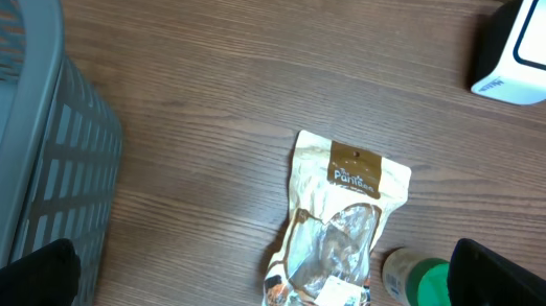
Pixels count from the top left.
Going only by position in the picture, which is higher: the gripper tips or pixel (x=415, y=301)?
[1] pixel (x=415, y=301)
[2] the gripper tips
2
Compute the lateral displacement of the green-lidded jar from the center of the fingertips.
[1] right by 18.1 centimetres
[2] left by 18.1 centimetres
1
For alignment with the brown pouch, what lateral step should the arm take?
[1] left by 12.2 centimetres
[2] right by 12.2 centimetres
2
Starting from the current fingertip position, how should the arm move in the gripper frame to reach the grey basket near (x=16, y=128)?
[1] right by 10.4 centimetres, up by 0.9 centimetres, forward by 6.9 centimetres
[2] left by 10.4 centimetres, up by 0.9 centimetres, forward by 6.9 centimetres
2
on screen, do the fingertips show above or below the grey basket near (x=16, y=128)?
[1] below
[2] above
1
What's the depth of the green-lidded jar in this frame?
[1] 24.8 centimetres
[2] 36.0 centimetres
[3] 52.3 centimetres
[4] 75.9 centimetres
2
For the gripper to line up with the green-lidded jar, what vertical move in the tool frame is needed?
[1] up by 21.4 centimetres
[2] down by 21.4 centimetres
2
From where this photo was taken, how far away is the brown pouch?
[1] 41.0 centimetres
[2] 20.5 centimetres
1
